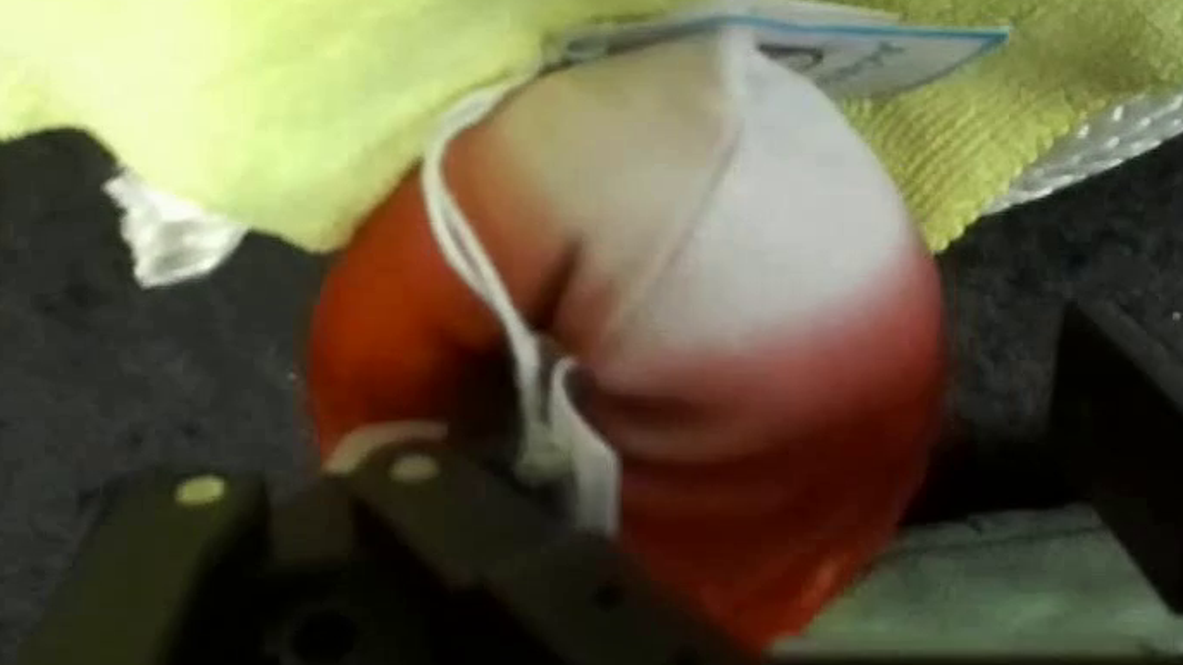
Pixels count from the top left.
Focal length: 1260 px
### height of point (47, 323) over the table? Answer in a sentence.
Its height is 0.0 inches.

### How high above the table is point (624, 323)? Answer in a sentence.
It's 3.0 inches up.

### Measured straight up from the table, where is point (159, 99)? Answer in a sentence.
Its height is 2.9 inches.

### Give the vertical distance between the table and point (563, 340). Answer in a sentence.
It's 3.0 inches up.

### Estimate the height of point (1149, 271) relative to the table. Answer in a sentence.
Its height is 0.0 inches.

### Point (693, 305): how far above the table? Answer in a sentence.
It's 3.0 inches up.

